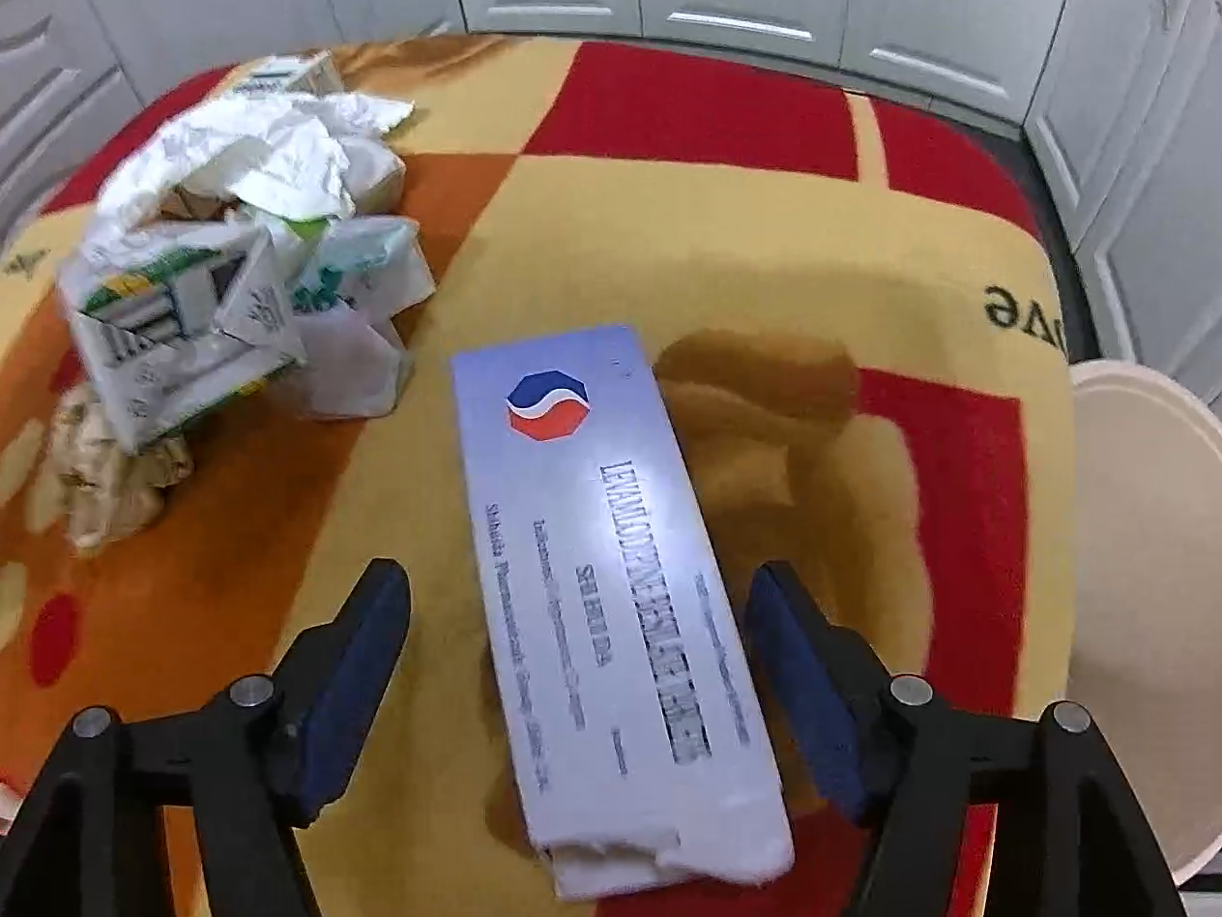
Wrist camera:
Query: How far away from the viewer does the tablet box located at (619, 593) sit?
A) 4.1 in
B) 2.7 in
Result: A
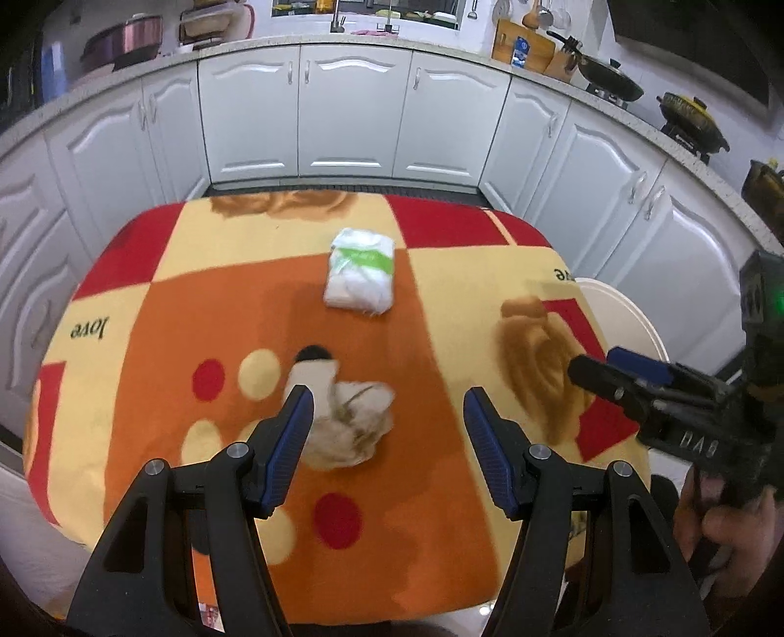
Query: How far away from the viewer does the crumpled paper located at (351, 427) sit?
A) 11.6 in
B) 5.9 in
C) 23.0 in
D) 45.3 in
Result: B
